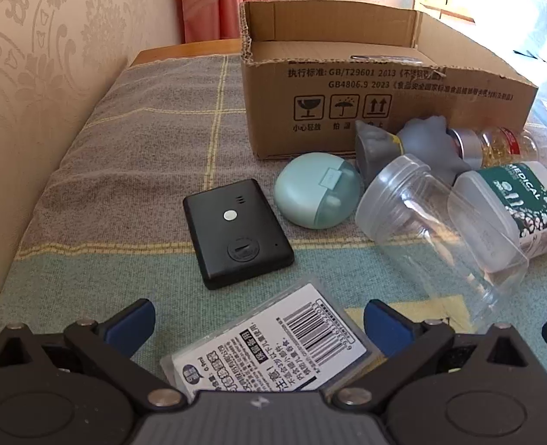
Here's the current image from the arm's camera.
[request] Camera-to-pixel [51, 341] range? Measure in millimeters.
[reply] 75 millimetres
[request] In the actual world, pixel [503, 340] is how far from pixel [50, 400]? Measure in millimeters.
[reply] 119 millimetres
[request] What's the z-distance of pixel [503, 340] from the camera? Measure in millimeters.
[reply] 75 millimetres
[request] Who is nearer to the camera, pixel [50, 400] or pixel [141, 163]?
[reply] pixel [50, 400]
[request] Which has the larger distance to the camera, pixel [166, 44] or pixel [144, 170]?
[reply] pixel [166, 44]
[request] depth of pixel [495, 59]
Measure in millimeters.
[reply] 236 millimetres
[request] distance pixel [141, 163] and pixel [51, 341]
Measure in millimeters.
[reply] 175 millimetres
